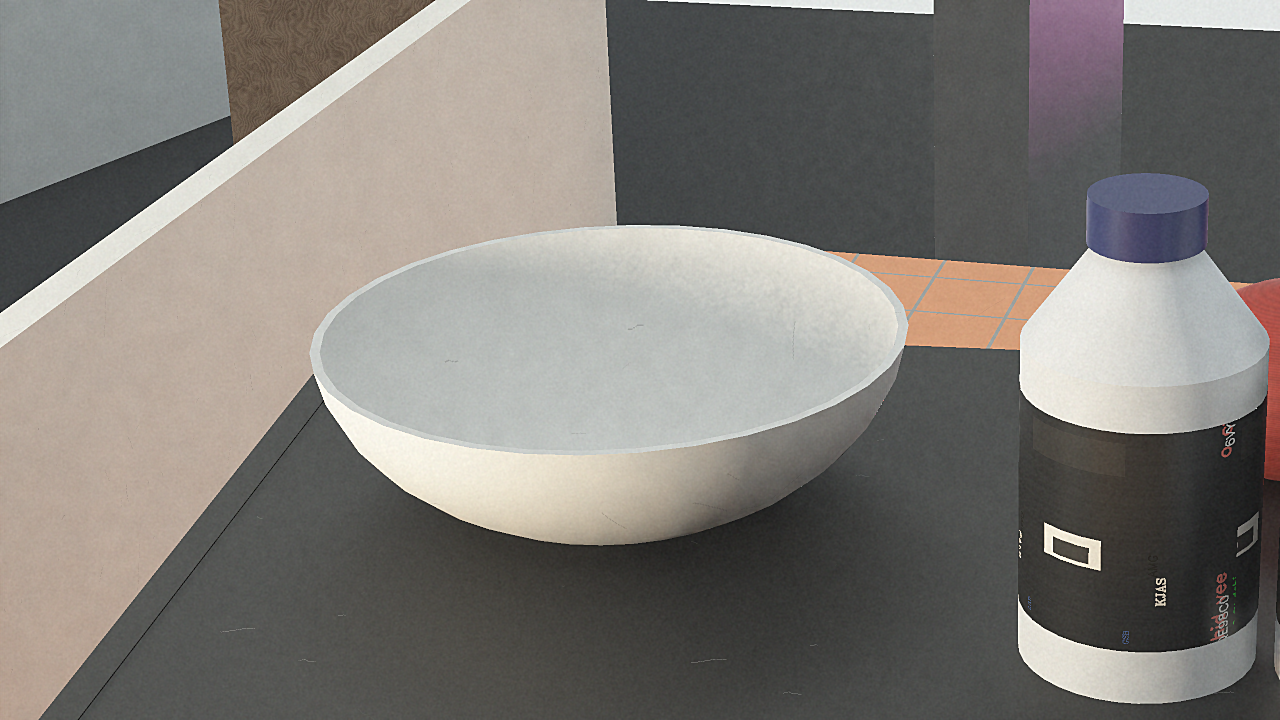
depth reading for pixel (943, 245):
3680 mm
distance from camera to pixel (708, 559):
821 mm
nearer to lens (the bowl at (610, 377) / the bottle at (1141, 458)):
The bottle
